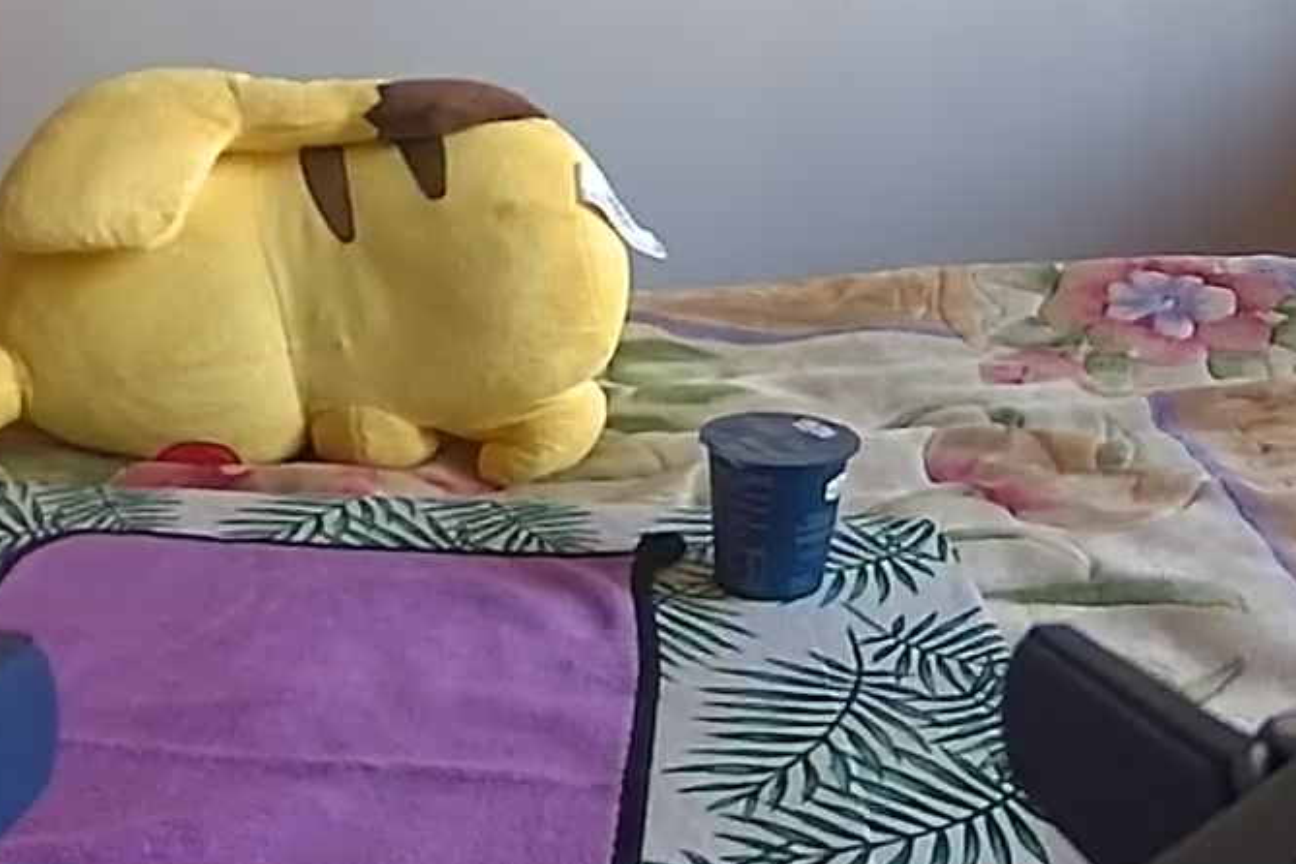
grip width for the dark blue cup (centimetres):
5
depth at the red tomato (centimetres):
Not in this picture.
